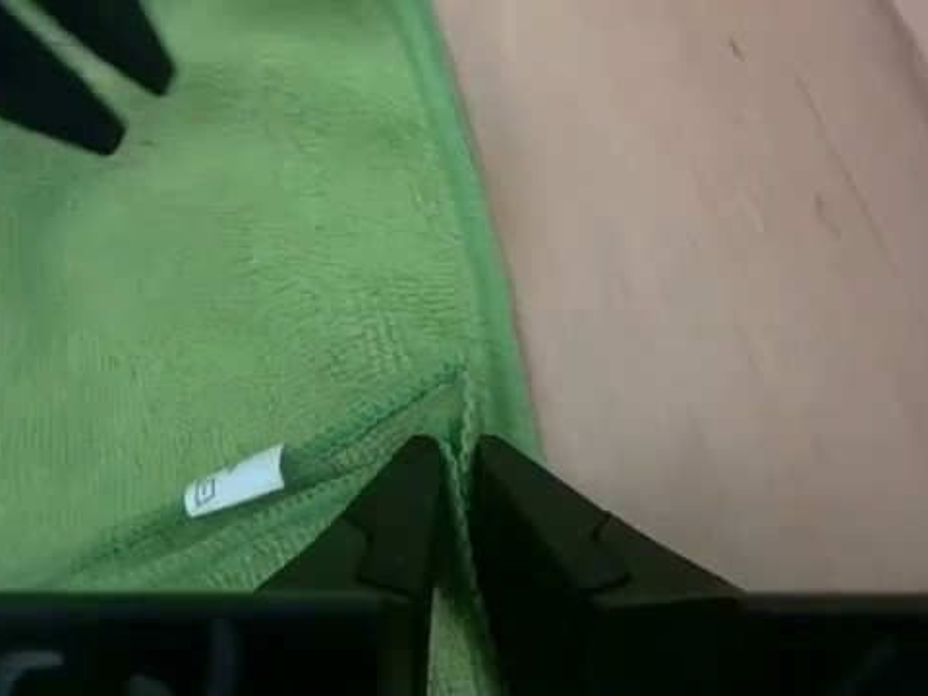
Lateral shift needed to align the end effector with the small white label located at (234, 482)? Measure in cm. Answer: Best guess: 4.5 cm left.
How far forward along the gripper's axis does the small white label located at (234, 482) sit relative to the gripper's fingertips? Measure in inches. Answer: 0.6 in ahead.
